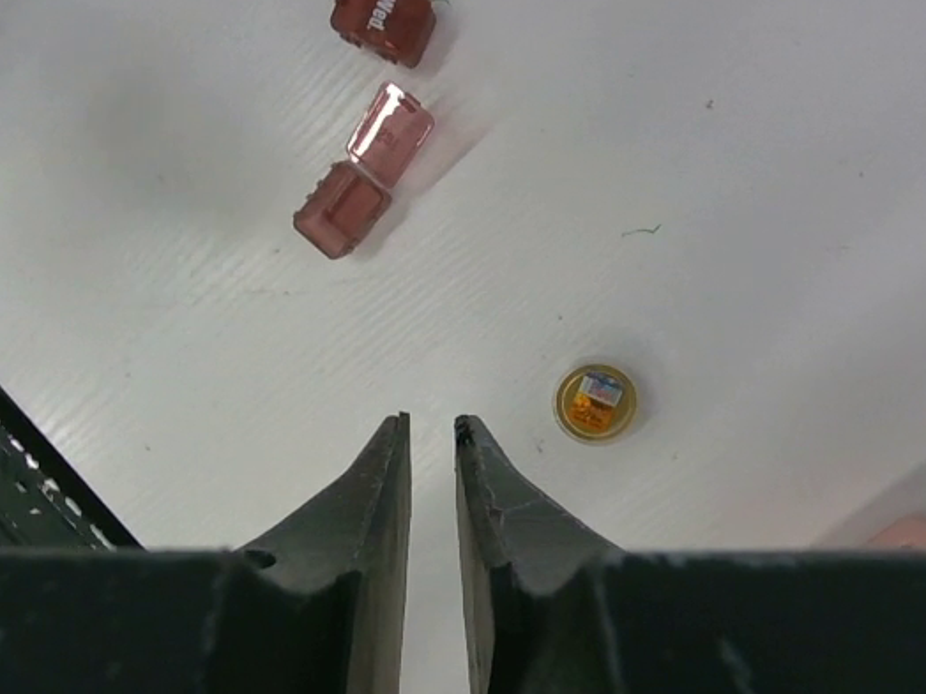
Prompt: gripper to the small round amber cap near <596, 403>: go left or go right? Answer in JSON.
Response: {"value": "right"}

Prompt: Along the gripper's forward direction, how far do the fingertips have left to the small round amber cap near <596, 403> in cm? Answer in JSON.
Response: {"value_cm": 9.4}

